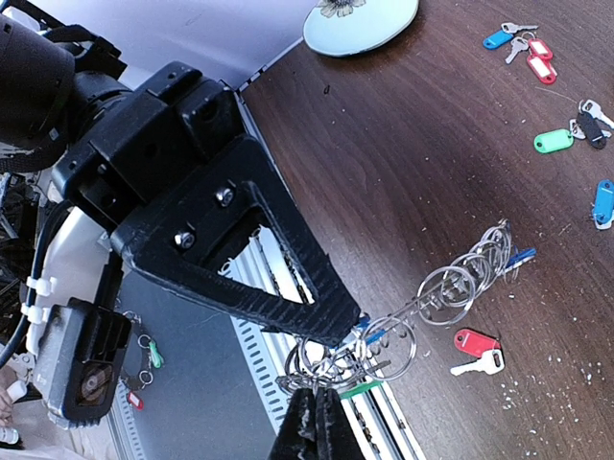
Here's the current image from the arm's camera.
Looking at the image, the green-tagged key near (559, 139) is positioned relative to the red-tagged key near (472, 342) in this vertical direction: up.
For it to be horizontally centred in the picture, the red-tagged key near (472, 342) would have to travel to the left.
From the green-tagged key near (559, 139), the jaws are off to the left as seen in the photo.
